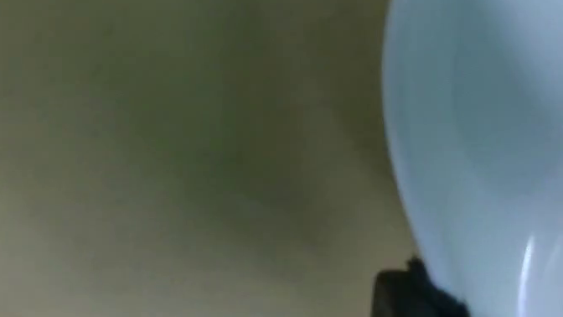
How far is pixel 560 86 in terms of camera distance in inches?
5.65

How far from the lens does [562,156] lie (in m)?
0.143

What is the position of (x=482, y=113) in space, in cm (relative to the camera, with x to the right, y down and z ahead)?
(3.7, -0.8, 14.5)

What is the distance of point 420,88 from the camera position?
0.142 metres

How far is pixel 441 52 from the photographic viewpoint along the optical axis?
5.54 inches

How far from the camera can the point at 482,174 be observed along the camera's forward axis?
14.3 cm

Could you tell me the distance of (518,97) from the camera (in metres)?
0.144

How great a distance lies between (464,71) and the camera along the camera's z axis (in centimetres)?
14.3

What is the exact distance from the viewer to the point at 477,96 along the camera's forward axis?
0.144 m

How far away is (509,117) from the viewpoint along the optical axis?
0.145 m
